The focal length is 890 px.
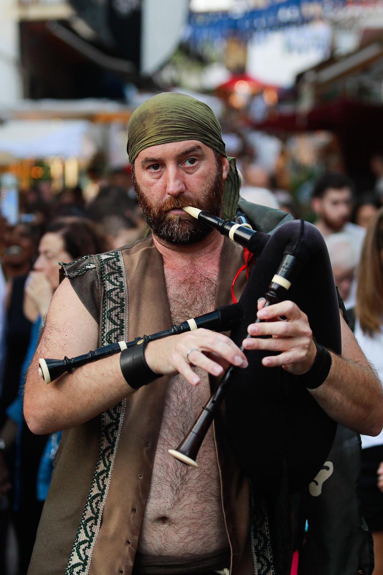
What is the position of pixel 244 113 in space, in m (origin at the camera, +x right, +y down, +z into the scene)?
(2.23, -7.33, 37.81)

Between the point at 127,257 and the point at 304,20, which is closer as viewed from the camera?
the point at 127,257

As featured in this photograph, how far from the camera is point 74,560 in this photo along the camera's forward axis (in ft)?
7.59

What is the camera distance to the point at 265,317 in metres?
2.00

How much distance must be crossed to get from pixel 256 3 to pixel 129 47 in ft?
30.6

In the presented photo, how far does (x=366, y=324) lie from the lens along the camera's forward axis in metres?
3.96

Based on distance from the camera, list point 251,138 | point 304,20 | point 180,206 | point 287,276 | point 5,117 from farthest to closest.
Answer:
point 251,138 → point 304,20 → point 5,117 → point 180,206 → point 287,276

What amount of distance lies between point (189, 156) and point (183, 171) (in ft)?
0.16

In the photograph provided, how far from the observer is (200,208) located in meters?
2.45

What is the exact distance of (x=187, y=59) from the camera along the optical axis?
3617 cm

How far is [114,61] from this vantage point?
2155cm

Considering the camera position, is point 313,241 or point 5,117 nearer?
point 313,241

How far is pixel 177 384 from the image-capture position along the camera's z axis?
96.8 inches

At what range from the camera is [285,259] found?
2.08 m

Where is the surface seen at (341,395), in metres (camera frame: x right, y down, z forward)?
(0.38, 0.27, 2.25)

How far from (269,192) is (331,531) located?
2.63 m

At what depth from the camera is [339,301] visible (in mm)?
2580

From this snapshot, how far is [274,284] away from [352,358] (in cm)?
57

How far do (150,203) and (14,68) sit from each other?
1947cm

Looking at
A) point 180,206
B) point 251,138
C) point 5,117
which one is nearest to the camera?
point 180,206

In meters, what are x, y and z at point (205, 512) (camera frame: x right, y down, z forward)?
(0.04, 0.61, 2.39)

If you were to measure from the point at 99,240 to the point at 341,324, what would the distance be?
2162 millimetres

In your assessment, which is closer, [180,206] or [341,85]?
[180,206]
